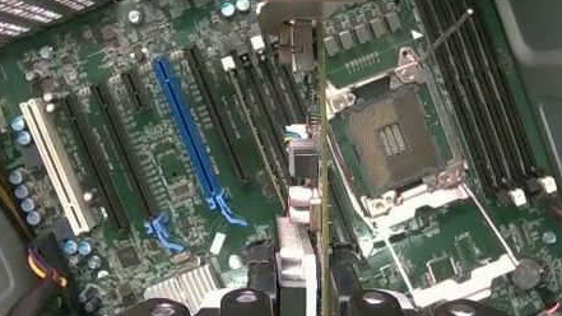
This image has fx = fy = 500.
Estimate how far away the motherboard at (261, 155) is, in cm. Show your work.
True span ≈ 30.7 cm
Edges: (53, 232), (512, 63)
Span in the image = √((512 - 53)² + (232 - 63)²) = 489 px
Depth = focal length × true span / span in the image = 500 × 30.7 / 489 = 31.4 cm
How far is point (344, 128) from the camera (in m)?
0.313
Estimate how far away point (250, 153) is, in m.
0.313
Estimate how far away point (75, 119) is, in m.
0.306
